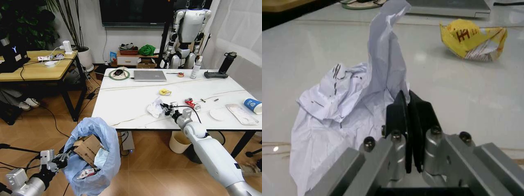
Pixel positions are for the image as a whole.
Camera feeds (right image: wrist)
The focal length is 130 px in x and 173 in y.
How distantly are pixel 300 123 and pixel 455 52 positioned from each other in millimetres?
239

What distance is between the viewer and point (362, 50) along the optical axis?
278 mm

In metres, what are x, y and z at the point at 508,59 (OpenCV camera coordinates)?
(0.199, -0.050, 0.225)

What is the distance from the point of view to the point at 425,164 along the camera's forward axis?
91mm

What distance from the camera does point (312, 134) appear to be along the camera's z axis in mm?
131

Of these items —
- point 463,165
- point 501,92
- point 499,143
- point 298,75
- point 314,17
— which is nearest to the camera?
point 463,165

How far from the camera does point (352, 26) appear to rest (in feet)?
1.244

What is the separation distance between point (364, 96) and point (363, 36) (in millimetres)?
213

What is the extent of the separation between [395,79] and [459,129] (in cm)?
7.9

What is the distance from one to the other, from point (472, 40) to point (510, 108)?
0.100 m

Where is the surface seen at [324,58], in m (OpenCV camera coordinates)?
(-0.135, -0.060, 0.262)

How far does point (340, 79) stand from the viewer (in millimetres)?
172

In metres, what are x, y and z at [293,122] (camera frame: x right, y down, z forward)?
(-0.119, 0.021, 0.158)

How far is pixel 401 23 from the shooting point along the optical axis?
1.222ft

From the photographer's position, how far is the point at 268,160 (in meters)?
0.128

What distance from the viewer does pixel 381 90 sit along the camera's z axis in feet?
0.488

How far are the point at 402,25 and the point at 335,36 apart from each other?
0.584 ft

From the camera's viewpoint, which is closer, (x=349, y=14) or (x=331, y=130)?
(x=331, y=130)

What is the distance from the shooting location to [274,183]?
4.49 inches

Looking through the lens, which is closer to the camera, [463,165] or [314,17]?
[463,165]

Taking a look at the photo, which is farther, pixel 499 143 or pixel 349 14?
pixel 349 14

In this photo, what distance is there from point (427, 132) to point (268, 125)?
185mm

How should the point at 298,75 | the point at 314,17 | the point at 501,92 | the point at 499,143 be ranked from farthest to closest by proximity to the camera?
1. the point at 314,17
2. the point at 298,75
3. the point at 501,92
4. the point at 499,143
